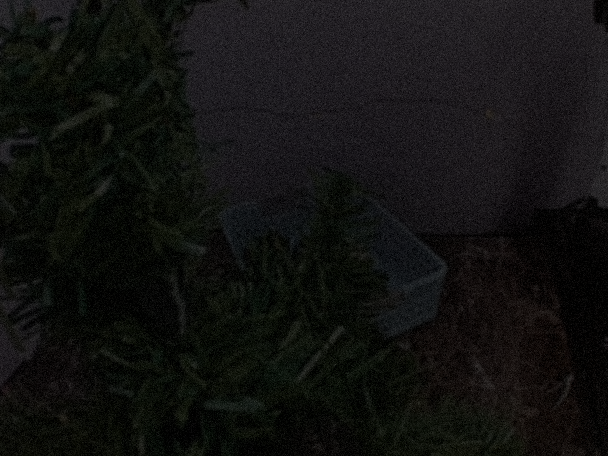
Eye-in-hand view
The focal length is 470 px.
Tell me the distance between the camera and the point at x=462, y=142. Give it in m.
The camera is 0.69 m from the point at x=462, y=142.

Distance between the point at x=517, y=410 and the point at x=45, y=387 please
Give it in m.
The distance is about 0.57 m.

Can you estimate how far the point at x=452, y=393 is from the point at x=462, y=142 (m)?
I'd say 0.39 m.

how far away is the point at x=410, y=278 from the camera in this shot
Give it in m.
I'd estimate 0.58 m.

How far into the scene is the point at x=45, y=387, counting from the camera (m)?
Approximately 0.53 m.

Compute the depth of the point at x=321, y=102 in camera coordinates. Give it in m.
It's 0.71 m away.

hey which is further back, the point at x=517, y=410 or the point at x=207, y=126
The farther one is the point at x=207, y=126.

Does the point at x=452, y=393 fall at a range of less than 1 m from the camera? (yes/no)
yes

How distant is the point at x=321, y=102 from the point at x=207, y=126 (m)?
Around 0.21 m.

